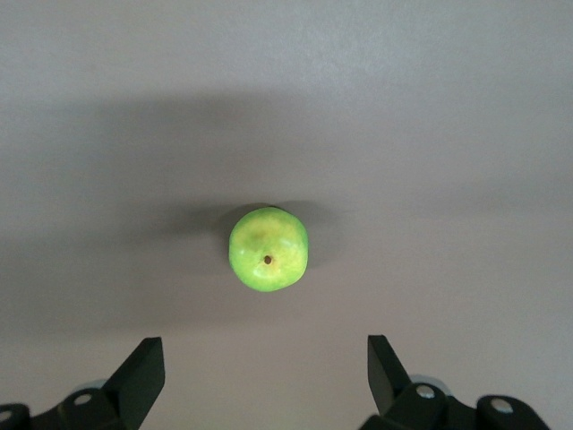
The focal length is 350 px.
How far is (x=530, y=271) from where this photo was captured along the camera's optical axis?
1.376 feet

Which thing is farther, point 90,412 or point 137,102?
point 137,102

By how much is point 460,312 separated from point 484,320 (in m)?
0.038

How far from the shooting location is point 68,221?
0.372m

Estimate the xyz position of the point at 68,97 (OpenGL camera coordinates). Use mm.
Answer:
(-210, 114, -327)

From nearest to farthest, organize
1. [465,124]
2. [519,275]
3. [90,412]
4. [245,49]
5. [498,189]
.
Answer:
1. [90,412]
2. [245,49]
3. [465,124]
4. [498,189]
5. [519,275]

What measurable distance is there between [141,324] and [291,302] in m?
0.188

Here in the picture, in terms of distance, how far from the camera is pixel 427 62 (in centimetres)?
32.8

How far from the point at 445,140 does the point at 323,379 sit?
1.118 feet

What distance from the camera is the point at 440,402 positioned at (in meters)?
0.099

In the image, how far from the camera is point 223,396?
474mm

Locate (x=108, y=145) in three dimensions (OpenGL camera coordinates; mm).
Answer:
(-180, 71, -345)

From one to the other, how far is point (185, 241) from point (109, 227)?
0.272 ft

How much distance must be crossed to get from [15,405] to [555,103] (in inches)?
18.11

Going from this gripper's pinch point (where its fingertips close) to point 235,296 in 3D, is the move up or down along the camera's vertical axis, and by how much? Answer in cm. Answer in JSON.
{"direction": "down", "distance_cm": 3.6}

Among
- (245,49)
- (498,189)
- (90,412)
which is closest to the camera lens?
(90,412)

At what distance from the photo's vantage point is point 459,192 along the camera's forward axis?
14.88 inches

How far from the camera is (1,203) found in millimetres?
362

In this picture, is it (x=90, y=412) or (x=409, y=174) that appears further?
(x=409, y=174)

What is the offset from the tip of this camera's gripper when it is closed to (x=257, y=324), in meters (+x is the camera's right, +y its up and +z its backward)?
(-0.028, -0.075, -0.268)

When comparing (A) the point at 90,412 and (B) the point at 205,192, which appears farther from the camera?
(B) the point at 205,192

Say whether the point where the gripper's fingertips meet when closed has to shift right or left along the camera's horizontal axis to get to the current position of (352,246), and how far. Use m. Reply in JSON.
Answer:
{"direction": "right", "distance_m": 0.084}

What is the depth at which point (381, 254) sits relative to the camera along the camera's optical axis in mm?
402

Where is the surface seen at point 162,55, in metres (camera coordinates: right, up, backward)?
(-0.116, 0.149, -0.317)

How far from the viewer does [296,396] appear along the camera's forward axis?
0.479 m

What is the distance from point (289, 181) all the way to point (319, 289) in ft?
0.458

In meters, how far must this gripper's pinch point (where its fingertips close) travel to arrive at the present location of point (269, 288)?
0.176
